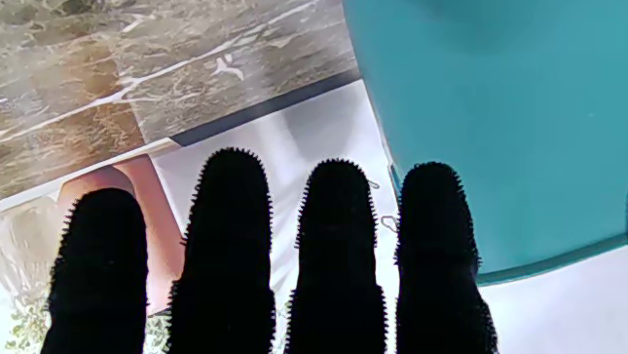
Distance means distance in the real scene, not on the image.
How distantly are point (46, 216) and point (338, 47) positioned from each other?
34.4 centimetres

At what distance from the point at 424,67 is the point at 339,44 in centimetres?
19.1

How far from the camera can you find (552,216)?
187 mm

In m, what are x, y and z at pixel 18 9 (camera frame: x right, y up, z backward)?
(-0.099, 0.056, -0.186)

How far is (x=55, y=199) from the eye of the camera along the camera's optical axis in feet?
1.773

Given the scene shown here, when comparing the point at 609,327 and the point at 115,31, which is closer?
the point at 115,31

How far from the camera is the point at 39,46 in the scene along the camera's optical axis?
8.58 inches

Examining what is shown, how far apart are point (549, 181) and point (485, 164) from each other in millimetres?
24

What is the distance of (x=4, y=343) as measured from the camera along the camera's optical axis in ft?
1.748

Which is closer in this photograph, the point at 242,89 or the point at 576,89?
the point at 576,89

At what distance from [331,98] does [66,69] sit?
1.125 feet

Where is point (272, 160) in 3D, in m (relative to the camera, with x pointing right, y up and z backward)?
(-0.043, 0.017, -0.568)

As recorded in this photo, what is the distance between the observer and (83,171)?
0.510 meters

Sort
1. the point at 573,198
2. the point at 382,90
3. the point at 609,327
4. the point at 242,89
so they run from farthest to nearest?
the point at 609,327
the point at 242,89
the point at 382,90
the point at 573,198

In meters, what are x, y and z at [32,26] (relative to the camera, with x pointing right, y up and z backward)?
(-0.102, 0.054, -0.202)

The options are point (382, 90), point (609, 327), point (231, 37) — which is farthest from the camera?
point (609, 327)

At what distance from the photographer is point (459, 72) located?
0.664 ft

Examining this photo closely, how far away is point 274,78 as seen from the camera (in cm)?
41.9

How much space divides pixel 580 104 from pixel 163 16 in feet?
0.560

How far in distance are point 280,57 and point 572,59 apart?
211 mm

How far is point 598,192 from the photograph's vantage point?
0.185 metres

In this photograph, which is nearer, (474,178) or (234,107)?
(474,178)

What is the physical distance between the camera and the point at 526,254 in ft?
0.620
